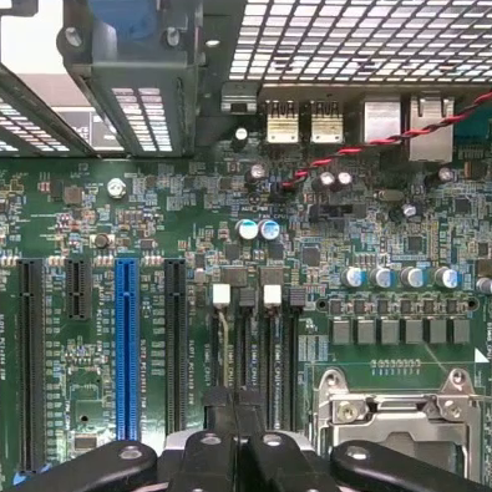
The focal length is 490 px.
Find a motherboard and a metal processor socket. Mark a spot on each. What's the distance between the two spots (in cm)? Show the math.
Motherboard: pixel (179, 204), depth ≈ 21.0 cm
Metal processor socket: pixel (394, 421), depth ≈ 20.8 cm
Offset across the image ≈ 13.0 cm
Depth offset = 21.0 − 20.8 = 0.2 cm
Total distance = √(offset across the image² + depth offset²) = √(13.0² + 0.2²) = 13.0 cm
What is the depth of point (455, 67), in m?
0.161
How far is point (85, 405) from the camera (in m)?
0.210
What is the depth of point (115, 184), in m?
0.208
